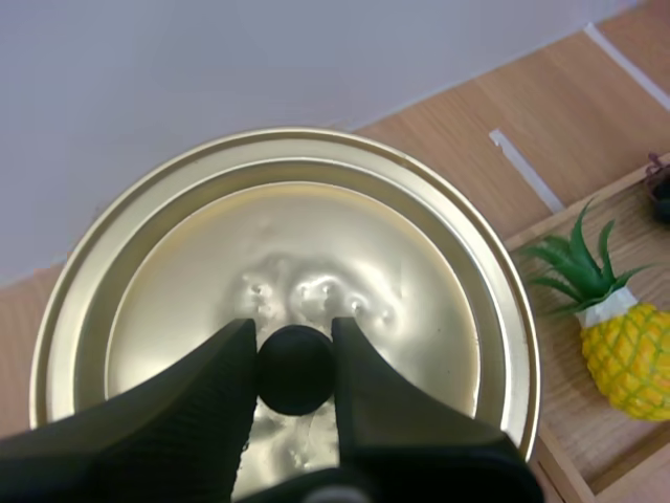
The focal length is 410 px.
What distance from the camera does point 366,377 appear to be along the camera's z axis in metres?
0.078

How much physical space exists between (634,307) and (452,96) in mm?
229

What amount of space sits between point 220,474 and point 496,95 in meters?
0.379

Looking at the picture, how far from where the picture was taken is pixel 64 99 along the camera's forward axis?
0.196 m

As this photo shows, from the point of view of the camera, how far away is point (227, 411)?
3.58 inches

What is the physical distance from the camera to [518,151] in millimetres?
347

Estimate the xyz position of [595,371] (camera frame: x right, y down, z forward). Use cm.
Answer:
(15.4, 7.4, 24.6)

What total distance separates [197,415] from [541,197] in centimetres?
32.6

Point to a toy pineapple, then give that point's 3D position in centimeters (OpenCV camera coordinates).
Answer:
(623,347), at (15.8, 5.5, 22.7)

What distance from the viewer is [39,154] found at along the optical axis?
214mm

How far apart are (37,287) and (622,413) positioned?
0.410 metres

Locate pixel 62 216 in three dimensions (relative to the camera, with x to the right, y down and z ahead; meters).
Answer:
(-0.182, -0.022, 0.262)

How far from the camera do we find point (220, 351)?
94 millimetres

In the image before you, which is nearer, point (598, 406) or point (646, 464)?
point (646, 464)

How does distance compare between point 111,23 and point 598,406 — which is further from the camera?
point 598,406

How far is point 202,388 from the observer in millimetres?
77

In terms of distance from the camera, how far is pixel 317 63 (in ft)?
0.859

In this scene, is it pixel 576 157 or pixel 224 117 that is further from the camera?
pixel 576 157
